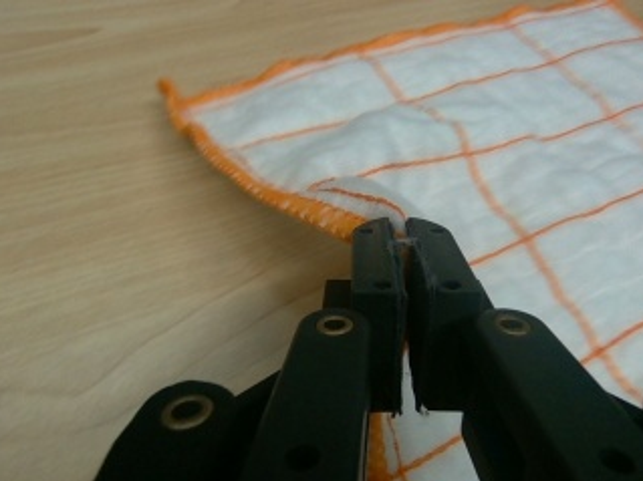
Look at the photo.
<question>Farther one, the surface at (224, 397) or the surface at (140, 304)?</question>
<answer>the surface at (140, 304)</answer>
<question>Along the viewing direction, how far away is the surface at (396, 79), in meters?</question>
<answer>0.205 m</answer>
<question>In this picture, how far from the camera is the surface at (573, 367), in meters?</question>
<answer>0.059 m</answer>
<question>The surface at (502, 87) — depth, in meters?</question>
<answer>0.209 m</answer>
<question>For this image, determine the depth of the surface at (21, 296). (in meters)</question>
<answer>0.134 m</answer>
